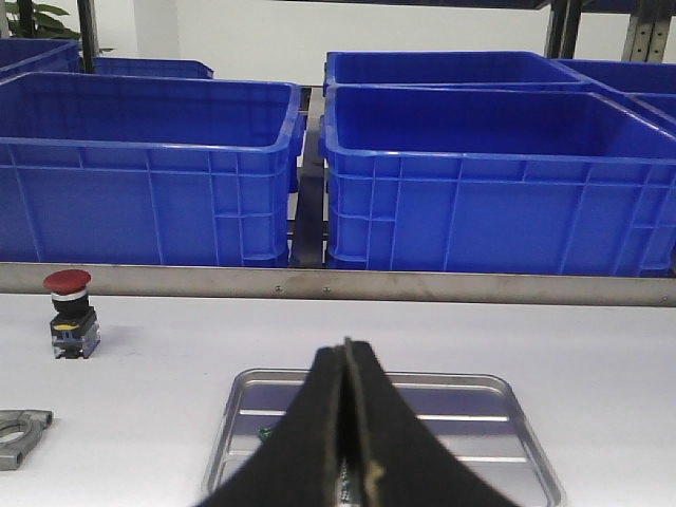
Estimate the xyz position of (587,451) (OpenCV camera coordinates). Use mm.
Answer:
(189, 157, 393)

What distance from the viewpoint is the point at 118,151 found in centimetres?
54.1

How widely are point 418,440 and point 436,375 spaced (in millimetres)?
405

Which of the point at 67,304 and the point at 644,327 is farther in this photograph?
the point at 644,327

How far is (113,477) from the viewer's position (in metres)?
0.355

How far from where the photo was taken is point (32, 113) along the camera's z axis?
802 mm

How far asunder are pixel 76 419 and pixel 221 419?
11.1 centimetres

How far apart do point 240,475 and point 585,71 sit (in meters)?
1.177

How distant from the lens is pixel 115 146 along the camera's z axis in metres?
0.539

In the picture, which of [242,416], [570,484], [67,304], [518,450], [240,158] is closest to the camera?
[570,484]

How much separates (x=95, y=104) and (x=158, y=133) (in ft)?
0.336

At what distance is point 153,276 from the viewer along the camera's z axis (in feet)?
1.993

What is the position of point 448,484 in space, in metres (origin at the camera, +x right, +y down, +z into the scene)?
(0.014, 0.030, 0.065)

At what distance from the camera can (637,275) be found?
623 millimetres

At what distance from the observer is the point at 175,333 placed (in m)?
0.533

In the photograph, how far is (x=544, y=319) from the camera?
1.904 ft

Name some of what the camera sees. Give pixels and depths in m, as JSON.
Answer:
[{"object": "tray", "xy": [445, 423], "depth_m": 0.413}]

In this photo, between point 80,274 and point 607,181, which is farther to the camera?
point 607,181
